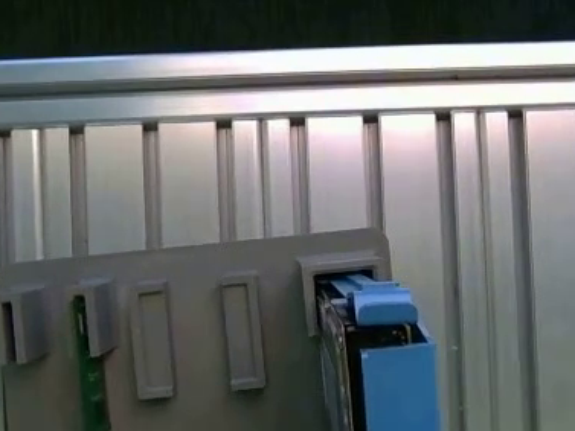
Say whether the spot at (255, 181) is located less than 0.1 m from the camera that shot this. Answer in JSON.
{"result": false}
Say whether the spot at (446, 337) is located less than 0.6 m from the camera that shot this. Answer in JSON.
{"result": true}
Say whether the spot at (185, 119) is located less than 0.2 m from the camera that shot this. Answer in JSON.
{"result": false}
